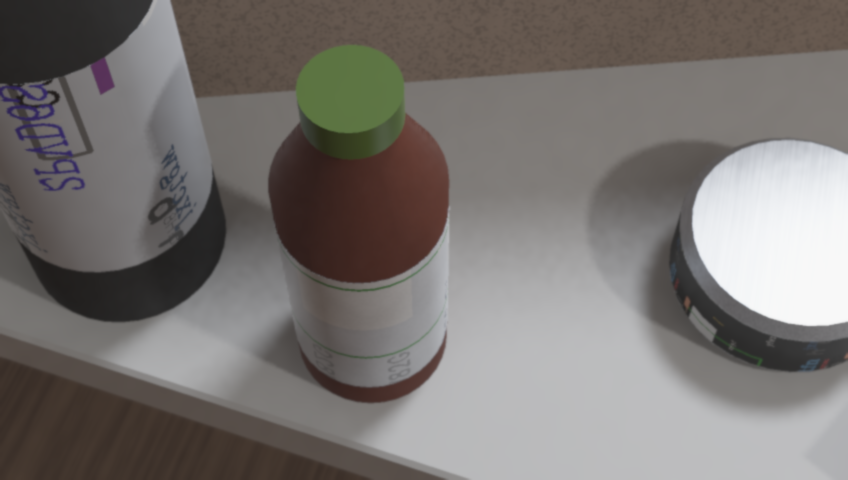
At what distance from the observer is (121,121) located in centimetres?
41.9

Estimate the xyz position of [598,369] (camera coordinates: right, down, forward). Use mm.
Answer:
(64, 48, 507)

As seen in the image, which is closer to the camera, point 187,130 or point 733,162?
point 187,130

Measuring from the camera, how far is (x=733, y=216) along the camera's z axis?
499mm

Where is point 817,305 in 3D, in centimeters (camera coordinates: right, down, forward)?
(13.7, 2.3, 48.0)

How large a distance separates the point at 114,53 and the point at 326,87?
0.064 m

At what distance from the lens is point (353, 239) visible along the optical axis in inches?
15.90

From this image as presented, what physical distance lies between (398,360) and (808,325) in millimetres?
142

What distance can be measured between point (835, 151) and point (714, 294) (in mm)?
77

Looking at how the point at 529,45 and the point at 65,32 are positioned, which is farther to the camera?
the point at 529,45

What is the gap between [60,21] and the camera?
0.372 meters

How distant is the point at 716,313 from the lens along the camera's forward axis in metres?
0.491

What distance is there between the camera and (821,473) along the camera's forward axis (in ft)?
1.596

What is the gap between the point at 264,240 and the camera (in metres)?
0.536

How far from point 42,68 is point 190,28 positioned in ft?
0.497

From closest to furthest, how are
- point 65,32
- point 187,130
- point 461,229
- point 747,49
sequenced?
point 65,32, point 187,130, point 461,229, point 747,49

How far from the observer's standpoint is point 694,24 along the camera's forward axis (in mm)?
556
